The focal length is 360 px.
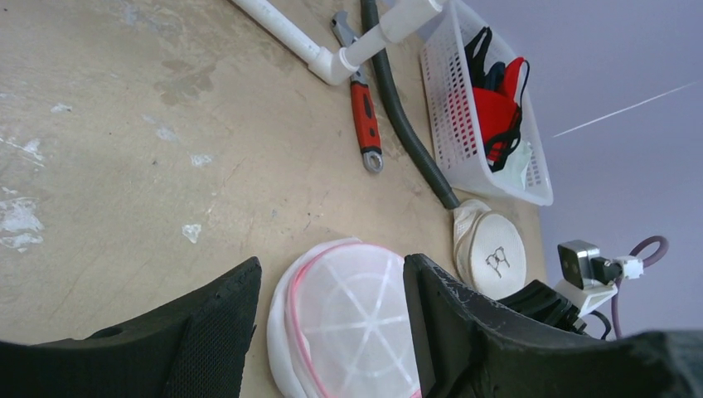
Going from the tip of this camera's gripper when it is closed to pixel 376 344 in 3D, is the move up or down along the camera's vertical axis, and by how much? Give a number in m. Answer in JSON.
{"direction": "down", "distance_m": 0.104}

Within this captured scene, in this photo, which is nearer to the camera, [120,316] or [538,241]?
[120,316]

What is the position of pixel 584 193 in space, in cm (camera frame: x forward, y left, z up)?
(84.6, -54.6, 2.1)

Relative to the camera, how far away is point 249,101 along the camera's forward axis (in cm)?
38.4

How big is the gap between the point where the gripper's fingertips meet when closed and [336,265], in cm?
19.2

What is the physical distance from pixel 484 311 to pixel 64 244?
0.285m

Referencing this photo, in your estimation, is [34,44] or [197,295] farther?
[34,44]

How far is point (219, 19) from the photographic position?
1.265ft

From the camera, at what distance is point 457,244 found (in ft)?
1.836

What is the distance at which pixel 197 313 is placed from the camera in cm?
8.8

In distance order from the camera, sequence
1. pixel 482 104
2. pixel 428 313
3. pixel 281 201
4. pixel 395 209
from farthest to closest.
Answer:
pixel 482 104, pixel 395 209, pixel 281 201, pixel 428 313

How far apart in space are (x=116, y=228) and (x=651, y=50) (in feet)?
3.116

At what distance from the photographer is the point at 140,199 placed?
0.287 meters

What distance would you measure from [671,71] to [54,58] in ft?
3.396

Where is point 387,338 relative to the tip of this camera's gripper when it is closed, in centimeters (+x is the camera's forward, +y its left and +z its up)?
(17.8, -3.6, -10.0)

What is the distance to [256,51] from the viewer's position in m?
0.409

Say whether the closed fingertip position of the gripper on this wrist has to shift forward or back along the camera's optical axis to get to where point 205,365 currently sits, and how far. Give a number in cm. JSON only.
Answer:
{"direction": "back", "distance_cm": 5.8}

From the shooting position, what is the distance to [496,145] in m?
0.613

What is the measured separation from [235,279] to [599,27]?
0.835 meters

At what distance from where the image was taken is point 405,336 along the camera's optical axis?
1.087 feet

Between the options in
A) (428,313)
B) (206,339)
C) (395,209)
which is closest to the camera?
(206,339)

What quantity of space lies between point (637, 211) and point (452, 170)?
0.489 m

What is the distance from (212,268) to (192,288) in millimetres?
23

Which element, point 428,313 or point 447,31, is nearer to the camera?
point 428,313

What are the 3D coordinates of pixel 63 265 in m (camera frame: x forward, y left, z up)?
(0.243, 0.203, -0.044)

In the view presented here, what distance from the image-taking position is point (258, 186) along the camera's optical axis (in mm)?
364

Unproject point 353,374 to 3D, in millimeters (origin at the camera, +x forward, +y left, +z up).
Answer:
(313, 3, -152)
